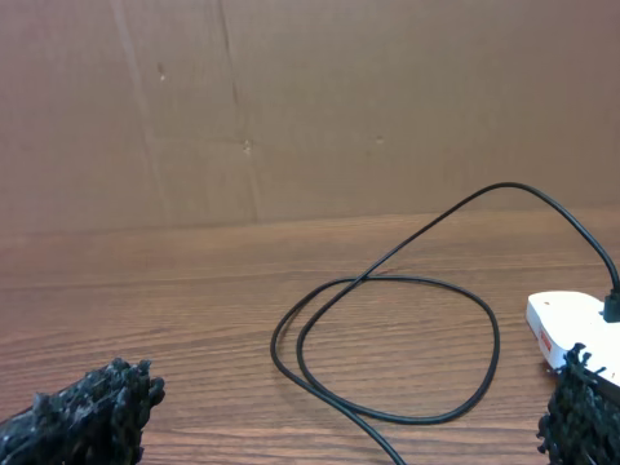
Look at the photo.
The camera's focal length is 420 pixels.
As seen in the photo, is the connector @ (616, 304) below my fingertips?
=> nope
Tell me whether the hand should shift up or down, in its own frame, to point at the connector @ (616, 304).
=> down
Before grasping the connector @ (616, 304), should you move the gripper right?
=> yep
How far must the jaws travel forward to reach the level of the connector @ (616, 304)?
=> approx. 0.173 meters
